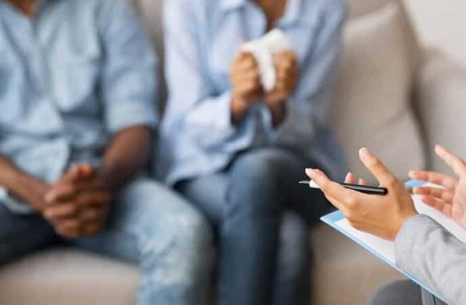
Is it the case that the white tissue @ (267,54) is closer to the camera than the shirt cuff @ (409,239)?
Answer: no
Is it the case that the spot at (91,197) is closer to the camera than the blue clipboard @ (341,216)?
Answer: no
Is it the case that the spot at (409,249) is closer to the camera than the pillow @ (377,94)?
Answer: yes
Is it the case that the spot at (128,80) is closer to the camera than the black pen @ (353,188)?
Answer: no
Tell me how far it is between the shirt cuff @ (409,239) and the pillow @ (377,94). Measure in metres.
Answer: 1.17 metres
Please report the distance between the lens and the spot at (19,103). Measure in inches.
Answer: 94 inches
